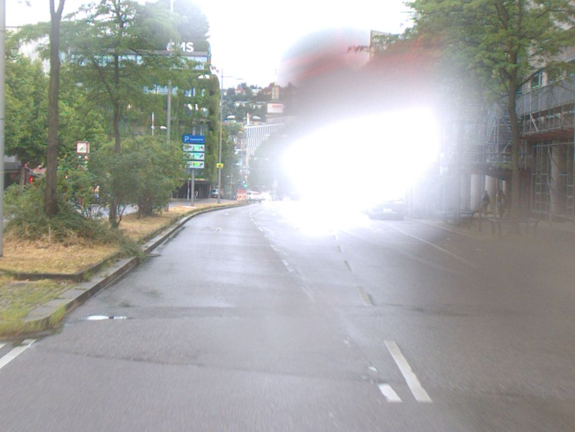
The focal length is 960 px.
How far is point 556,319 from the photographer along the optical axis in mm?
12487

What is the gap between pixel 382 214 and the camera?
181 ft

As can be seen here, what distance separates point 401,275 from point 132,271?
216 inches

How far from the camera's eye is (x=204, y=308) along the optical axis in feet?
43.7

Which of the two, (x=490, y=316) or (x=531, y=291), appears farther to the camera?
(x=531, y=291)

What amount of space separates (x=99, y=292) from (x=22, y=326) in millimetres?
4519

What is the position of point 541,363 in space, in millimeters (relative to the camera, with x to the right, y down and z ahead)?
(2390, 1314, 9184)

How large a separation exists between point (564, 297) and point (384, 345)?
5.29 meters

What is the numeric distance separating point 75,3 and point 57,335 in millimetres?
16597

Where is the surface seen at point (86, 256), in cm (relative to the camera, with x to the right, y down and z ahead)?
(-406, 77, 1931)

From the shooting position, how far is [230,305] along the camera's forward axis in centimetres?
1371

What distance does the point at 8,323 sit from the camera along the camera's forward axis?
405 inches

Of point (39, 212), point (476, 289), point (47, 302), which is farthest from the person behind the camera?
point (39, 212)

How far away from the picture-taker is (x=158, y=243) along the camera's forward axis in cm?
2754

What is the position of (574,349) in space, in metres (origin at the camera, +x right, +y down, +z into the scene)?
(2.92, 1.30, 9.94)

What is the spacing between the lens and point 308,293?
608 inches

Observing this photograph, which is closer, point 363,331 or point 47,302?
point 363,331

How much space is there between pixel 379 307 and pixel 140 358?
16.9ft

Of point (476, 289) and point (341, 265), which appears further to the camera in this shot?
point (341, 265)

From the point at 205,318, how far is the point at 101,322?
4.53 feet

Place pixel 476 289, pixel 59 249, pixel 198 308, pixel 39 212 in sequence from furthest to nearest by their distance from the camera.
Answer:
pixel 39 212 → pixel 59 249 → pixel 476 289 → pixel 198 308

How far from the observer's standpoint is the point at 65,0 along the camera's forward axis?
21460mm

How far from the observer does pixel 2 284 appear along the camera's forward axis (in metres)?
14.3
